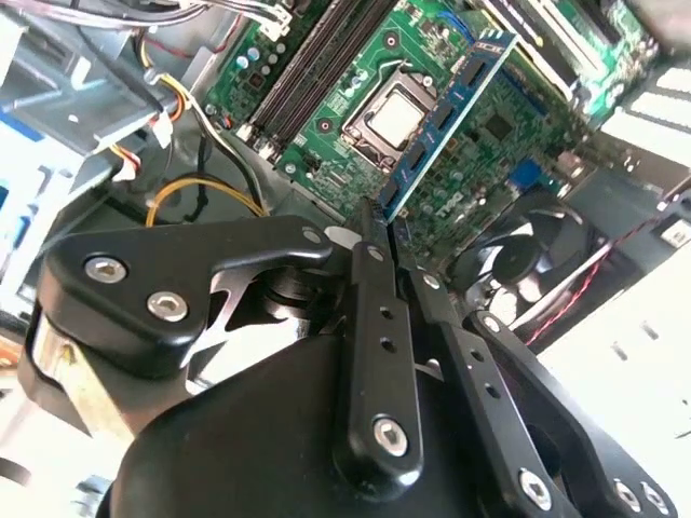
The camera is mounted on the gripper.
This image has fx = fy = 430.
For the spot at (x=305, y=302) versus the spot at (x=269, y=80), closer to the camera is the spot at (x=305, y=302).
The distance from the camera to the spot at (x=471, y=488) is three inches.
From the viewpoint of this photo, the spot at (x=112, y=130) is eight inches away.
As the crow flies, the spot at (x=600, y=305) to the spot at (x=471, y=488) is eight inches.
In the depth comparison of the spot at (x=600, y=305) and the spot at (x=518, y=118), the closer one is the spot at (x=600, y=305).
